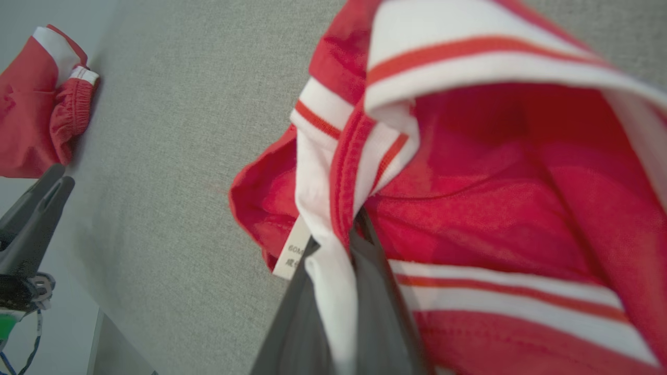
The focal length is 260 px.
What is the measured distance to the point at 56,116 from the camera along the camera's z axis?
0.946 ft

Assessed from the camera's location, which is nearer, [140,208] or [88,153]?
[140,208]

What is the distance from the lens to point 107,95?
1.004 ft

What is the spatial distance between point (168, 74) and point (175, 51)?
0.086 ft

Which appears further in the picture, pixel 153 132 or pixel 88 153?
pixel 88 153

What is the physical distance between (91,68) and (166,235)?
33.9 centimetres

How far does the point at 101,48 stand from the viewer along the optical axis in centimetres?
35.6

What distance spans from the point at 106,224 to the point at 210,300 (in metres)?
0.17

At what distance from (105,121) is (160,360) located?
0.27m

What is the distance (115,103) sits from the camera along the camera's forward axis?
0.949 ft

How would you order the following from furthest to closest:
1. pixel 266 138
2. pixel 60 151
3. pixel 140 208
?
pixel 60 151
pixel 140 208
pixel 266 138

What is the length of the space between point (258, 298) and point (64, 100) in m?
0.36

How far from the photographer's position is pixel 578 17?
0.11 meters

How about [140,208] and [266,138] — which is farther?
[140,208]

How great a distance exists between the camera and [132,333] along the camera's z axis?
216mm

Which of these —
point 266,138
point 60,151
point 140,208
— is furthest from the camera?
point 60,151

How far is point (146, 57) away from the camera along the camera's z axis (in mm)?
278

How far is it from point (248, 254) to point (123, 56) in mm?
326

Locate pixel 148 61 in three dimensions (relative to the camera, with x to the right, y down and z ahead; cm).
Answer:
(-20.2, -13.9, 27.4)

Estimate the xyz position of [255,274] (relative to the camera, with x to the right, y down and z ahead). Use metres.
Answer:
(-0.049, 0.056, 0.163)

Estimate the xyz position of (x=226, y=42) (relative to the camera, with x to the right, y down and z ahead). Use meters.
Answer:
(-0.090, -0.124, 0.215)

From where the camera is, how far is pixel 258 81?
0.19 meters

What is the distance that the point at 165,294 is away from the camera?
0.653 ft
